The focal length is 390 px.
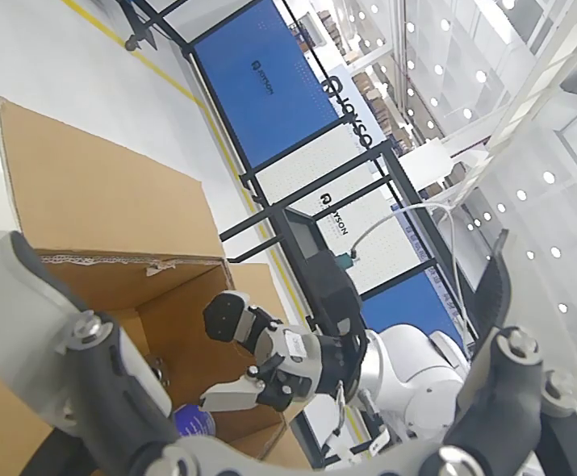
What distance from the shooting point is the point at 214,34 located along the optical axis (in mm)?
3613

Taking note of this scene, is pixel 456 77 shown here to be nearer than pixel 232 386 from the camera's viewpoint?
No

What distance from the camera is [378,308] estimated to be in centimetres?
306.5

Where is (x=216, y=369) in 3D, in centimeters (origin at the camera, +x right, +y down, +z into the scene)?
(-9.6, 17.5, 52.9)

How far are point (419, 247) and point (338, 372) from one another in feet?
9.323

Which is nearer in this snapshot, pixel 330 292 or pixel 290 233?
pixel 330 292

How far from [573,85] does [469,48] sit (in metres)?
1.456

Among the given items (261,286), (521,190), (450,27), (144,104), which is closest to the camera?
(261,286)

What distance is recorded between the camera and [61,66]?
1804mm

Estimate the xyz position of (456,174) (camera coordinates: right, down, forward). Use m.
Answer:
(2.605, -0.979, 5.801)

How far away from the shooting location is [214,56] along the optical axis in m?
3.585

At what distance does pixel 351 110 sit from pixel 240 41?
1.264 metres

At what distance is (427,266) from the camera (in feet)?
9.700

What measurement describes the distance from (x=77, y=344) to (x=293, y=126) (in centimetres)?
339.2

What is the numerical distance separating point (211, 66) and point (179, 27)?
0.434 meters

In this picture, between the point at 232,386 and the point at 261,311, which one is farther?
the point at 261,311

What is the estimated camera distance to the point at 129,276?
0.406 meters

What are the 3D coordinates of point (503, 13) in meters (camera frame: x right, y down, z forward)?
(2.727, -2.857, 4.526)

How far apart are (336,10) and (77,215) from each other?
581.0cm

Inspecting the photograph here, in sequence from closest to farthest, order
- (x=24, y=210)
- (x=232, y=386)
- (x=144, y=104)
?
(x=24, y=210) → (x=232, y=386) → (x=144, y=104)

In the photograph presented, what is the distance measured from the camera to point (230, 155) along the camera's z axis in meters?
3.402

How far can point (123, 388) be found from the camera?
73 millimetres

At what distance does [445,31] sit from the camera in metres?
5.160
